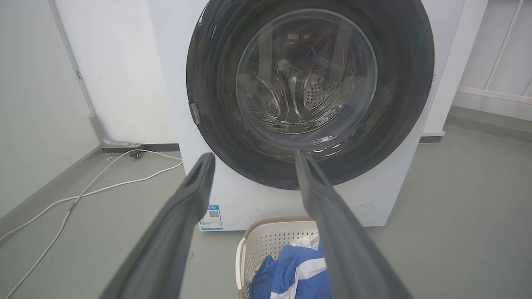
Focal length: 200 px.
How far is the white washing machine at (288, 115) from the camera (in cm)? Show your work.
Real size ≈ 59.1 cm
Edges: (175, 115), (427, 115)
Size in pixels = 427 - 175 = 252 px
Depth = focal length × real size / size in pixels = 200 × 59.1 / 252 = 46.9 cm
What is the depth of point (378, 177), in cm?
56.0
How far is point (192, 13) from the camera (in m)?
0.38
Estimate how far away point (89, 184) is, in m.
0.94
